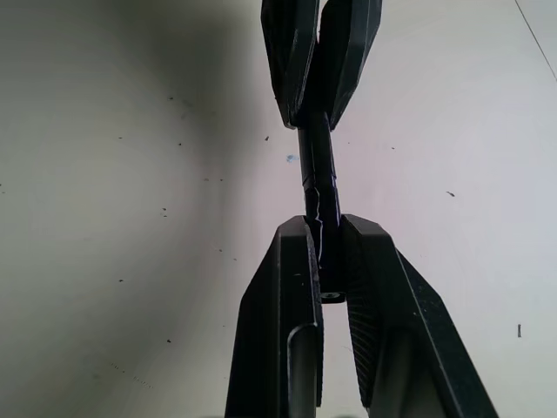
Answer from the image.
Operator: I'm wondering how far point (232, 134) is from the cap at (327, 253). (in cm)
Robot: I'd say 8 cm.
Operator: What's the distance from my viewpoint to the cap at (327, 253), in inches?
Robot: Its depth is about 4 in.
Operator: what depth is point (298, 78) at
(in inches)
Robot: About 4 in.
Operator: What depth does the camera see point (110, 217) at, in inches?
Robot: Roughly 5 in.
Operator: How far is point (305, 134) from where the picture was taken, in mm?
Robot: 111 mm or so.
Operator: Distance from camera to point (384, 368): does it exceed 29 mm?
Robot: yes
